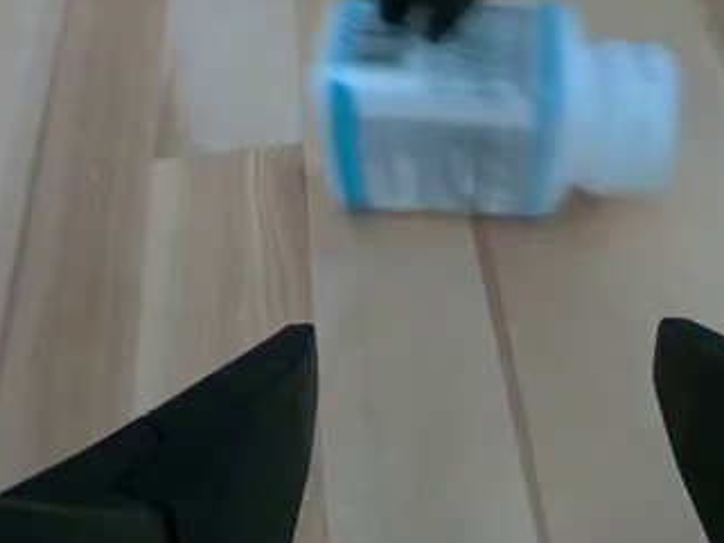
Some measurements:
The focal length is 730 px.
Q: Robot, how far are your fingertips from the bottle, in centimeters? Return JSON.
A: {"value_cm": 7.7}
